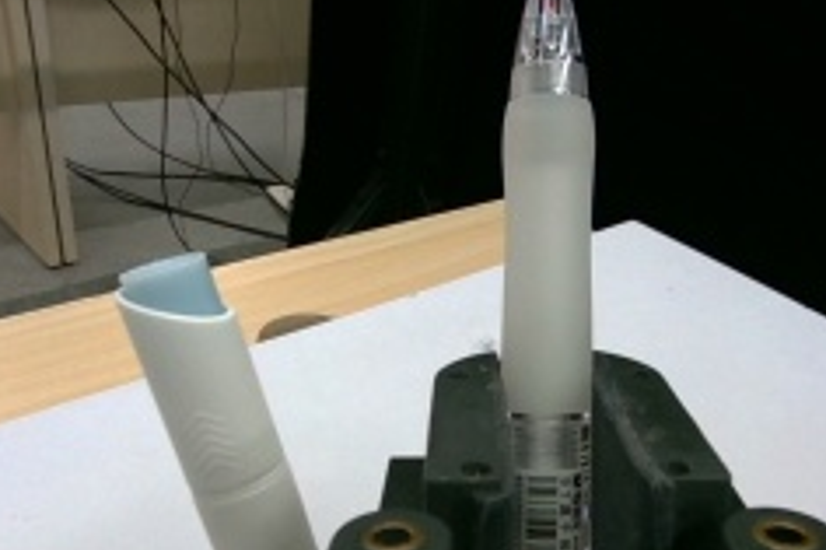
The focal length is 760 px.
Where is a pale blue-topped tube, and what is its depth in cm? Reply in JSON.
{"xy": [183, 327], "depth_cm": 8.8}
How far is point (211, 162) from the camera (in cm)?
206.7
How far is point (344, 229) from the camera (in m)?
1.486
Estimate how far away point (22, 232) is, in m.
1.680
